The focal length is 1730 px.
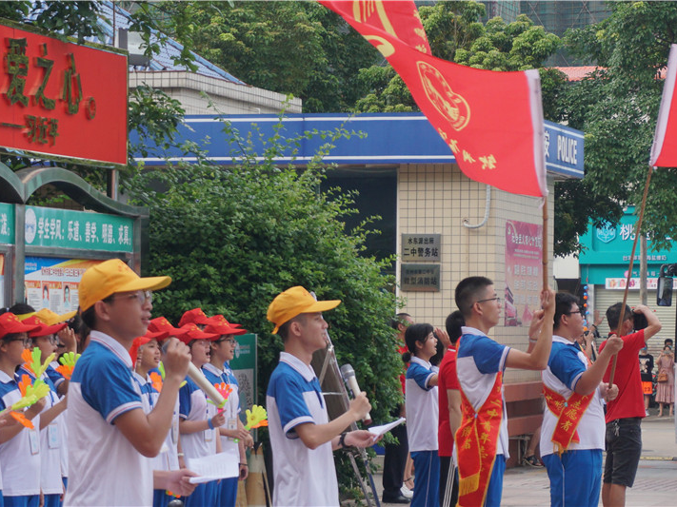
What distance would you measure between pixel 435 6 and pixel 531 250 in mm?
20030

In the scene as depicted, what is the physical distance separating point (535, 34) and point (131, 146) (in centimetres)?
2660

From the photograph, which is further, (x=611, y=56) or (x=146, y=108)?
(x=611, y=56)

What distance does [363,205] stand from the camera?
26172mm

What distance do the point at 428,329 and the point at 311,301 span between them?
7.00 meters

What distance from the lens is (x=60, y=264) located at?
1400 cm

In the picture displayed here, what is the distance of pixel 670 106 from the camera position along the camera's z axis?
36.3ft

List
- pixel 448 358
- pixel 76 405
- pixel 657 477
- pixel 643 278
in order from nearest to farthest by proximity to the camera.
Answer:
pixel 76 405 → pixel 448 358 → pixel 657 477 → pixel 643 278

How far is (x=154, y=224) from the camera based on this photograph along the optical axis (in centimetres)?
1613

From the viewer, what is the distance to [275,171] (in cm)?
1761

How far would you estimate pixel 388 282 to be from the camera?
1743cm

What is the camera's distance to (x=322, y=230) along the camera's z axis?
54.4ft

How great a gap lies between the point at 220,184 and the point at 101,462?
1065 cm

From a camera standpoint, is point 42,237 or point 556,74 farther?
point 556,74

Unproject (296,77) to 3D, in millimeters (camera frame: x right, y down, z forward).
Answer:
(-1069, -4496, 44114)

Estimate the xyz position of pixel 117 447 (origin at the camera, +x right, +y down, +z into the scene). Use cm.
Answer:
(-80, 70, 627)

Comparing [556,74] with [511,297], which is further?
[556,74]

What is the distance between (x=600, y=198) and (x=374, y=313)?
26958 millimetres

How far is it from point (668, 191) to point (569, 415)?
2755cm

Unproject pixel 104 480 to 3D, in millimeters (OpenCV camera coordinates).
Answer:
(-851, 826, 6280)

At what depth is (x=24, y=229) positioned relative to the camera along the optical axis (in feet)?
43.8

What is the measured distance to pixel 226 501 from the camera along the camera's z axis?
1225cm

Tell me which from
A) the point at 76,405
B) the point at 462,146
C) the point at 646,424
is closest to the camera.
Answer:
the point at 76,405
